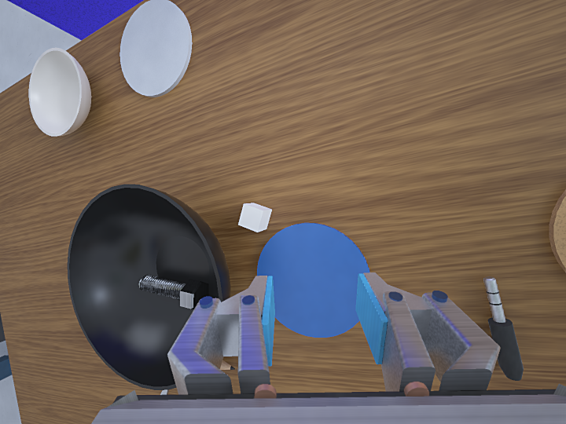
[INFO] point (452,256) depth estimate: 168 mm.
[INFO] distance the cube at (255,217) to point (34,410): 515 mm.
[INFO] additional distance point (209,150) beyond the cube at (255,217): 33 mm.
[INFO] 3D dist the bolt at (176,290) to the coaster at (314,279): 132 mm.
